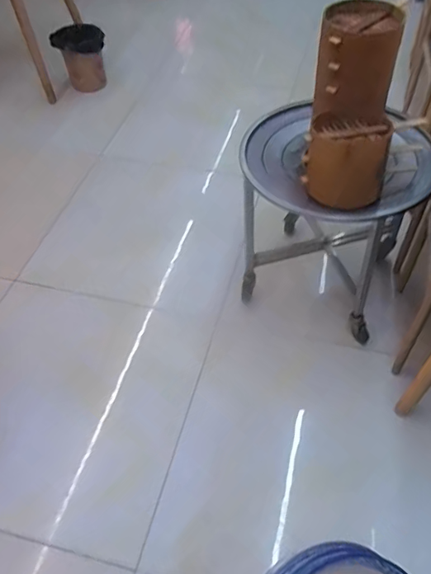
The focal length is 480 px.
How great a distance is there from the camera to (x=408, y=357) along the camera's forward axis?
55.04 inches

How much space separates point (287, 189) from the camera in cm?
128.6

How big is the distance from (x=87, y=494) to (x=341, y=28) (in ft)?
4.737

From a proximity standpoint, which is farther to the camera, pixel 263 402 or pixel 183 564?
pixel 263 402

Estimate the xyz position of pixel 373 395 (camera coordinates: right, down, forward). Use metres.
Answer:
(0.467, 0.320, 1.390)

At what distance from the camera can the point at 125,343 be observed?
1.731 meters

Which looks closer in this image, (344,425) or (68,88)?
(344,425)

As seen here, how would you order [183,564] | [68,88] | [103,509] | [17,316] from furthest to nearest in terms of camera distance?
1. [68,88]
2. [17,316]
3. [103,509]
4. [183,564]

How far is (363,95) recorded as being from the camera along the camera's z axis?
1209 mm

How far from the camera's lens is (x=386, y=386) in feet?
4.581

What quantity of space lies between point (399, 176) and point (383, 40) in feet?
1.091

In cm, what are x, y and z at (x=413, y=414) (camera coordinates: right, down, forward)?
(56.6, 36.5, 134.4)

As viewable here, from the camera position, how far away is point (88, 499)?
1.402m

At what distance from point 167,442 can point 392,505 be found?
0.645 metres

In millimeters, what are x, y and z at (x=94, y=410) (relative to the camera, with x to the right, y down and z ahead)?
(-429, 440, 1711)

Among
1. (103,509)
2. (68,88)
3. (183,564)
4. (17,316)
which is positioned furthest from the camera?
(68,88)

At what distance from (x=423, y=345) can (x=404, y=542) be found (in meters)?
0.529

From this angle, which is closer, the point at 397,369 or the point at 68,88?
the point at 397,369

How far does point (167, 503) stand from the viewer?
50.24 inches

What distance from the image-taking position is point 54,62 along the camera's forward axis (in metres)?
2.258

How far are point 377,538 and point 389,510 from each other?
80 millimetres

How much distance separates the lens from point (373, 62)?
116.5 cm

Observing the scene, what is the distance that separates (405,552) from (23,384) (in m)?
1.259
